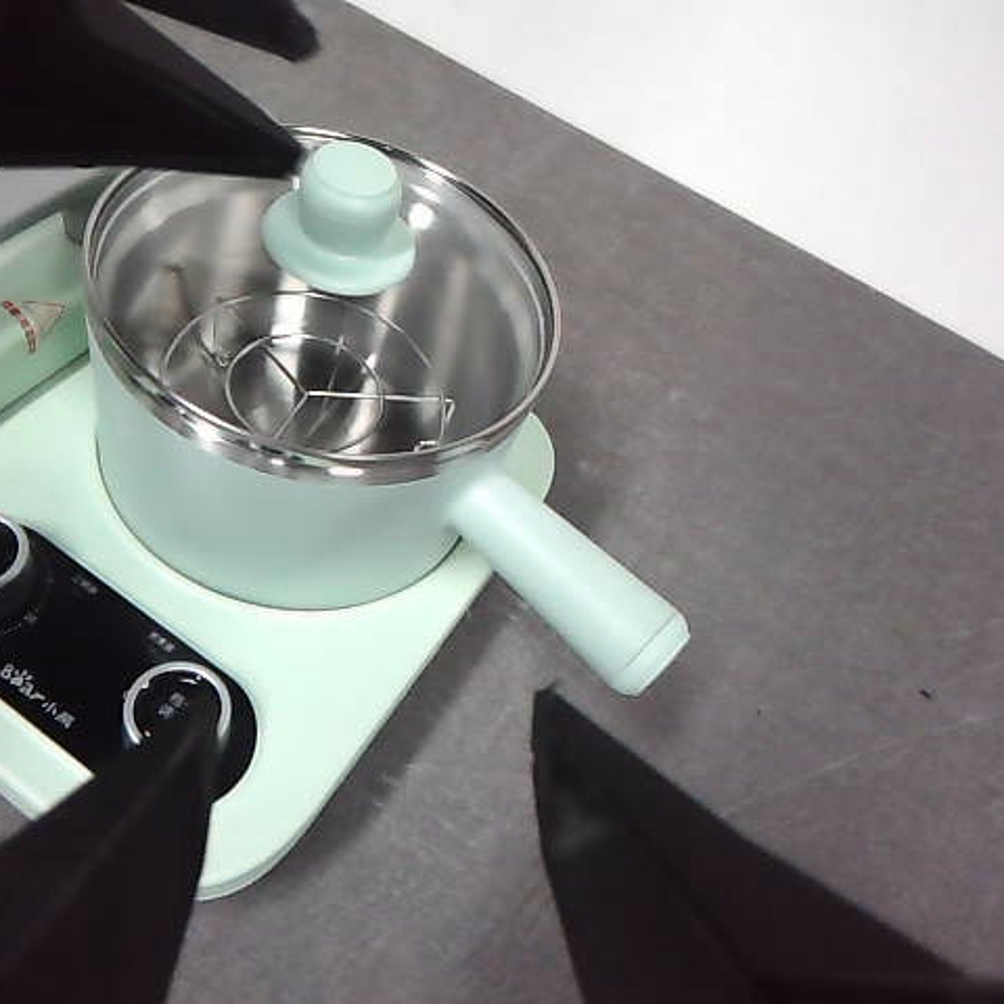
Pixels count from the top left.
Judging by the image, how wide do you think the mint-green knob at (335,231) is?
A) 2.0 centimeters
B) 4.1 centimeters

B) 4.1 centimeters

